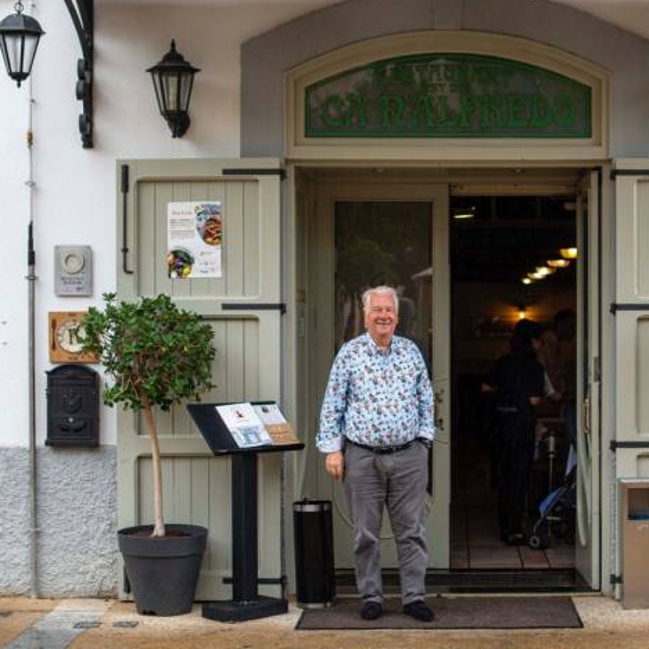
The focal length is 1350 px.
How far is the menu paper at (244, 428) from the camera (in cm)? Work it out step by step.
Edge pixels: (215, 407), (272, 442)
Actual span: about 36.5 cm
Apparent span = sqrt((272 - 215)^2 + (442 - 407)^2) = 67 px
Depth = focal length * actual span / apparent span = 1350 * 36.5 / 67 = 735.4 cm
